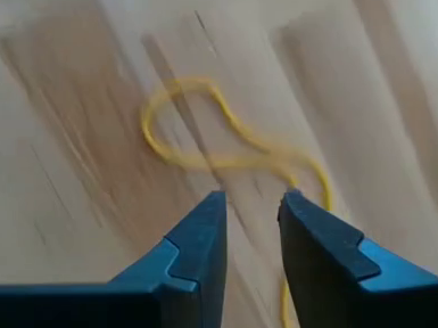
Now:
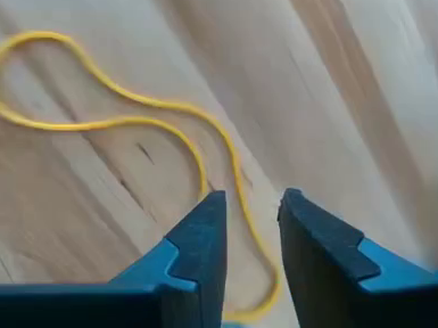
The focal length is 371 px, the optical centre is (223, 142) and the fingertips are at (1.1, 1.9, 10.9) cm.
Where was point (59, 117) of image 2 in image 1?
[195, 155]
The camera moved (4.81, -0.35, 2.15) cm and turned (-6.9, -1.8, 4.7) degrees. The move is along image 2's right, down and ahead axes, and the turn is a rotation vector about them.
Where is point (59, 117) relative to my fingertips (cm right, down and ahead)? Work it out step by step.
In image 1: (195, 155)
Lens distortion: small
With the camera's turn undone = (195, 155) rotated by (6.9, 1.8, -4.7) degrees = (206, 112)
Parallax in x = 206 - 59 = 147 px
Pixels from centre = 206 - 223 = -17 px
Depth = (focal length · move right - pixels from centre · move ahead) / parallax = (371 · 4.81 - (-17) · 2.15) / 147 = (1784.51 - (-36.55)) / 147 = 1821.06 / 147 = 12.4 cm
Right of the camera = (x - centre x) · depth / focal length = (59 - 223) · 12.4 / 371 = -5.5 cm
Down from the camera = (y - centre y) · depth / focal length = (117 - 142) · 12.4 / 371 = -0.8 cm
Offset = (right, down, depth) - fingertips = (-5.5, -0.8, 12.4) - (1.1, 1.9, 10.9) = (-6.6, -2.7, 1.5) cm
If I closed now, would that point be between the fingertips? no
